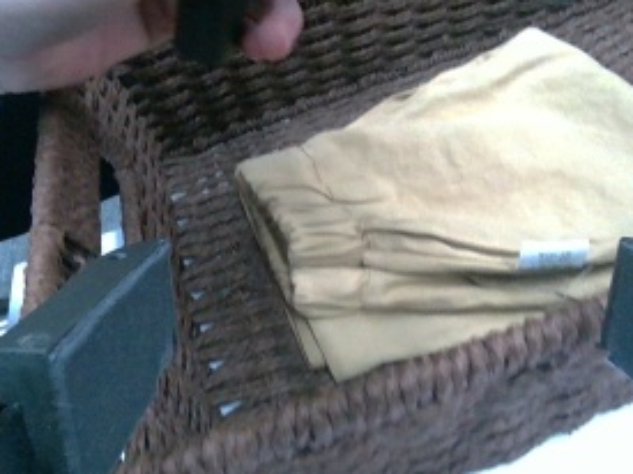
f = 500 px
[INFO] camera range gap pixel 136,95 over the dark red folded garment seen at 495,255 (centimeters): Not in view.
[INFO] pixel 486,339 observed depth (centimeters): 10.6
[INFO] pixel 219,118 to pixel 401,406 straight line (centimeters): 27.8
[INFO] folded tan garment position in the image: 500,231
